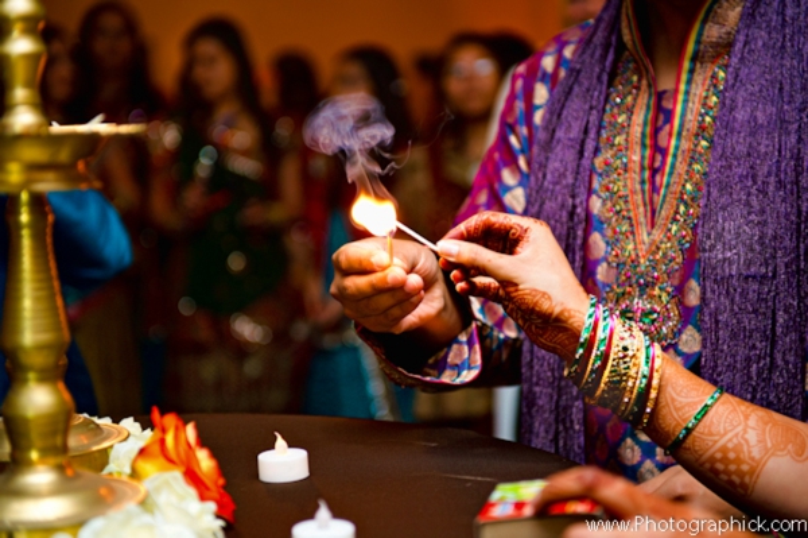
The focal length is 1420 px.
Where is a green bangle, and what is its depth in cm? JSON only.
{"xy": [583, 337], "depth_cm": 105.6}
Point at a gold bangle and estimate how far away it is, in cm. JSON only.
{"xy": [632, 372], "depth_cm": 105.7}
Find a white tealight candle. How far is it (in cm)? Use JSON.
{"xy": [283, 463], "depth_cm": 103.6}
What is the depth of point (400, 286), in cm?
113.0
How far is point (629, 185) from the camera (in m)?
1.239
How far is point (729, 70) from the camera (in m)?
1.191
